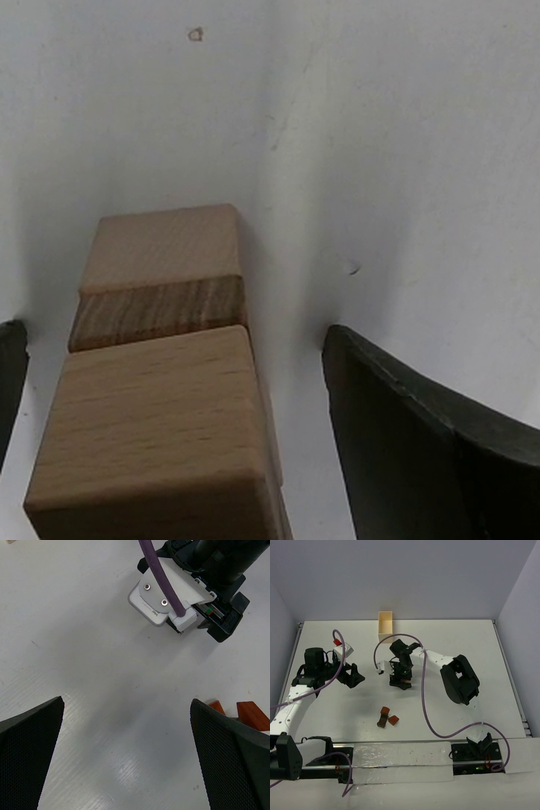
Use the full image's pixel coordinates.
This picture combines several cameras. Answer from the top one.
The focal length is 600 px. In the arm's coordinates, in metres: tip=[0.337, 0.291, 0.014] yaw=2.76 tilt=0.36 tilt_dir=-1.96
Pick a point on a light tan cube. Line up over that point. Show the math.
Light tan cube: at (160, 464)
Going straight down, the gripper lands at: (172, 333)
Offset right in the image ≈ 0.002 m
Offset up in the image ≈ 0.031 m (as if seen from straight overhead; perspective puts the point's pixel below the landing spot)
Image right, in the arm's axes = (cos(yaw), sin(yaw)) = (cos(2.76), sin(2.76)) = (-0.928, 0.372)
Image up, in the arm's axes = (-sin(yaw), cos(yaw)) = (-0.372, -0.928)
Move = offset right × image right + offset up × image up = 0.002 × (-0.928, 0.372) + 0.031 × (-0.372, -0.928) = (-0.013, -0.028) m
Target = tip + move = (0.337, 0.291) + (-0.013, -0.028) = (0.324, 0.263) m
Length of the move = √((-0.013)² + (-0.028)²) = 0.031 m
Already lined up (within 0.02 m)? 0.031 ≥ 0.02, so no
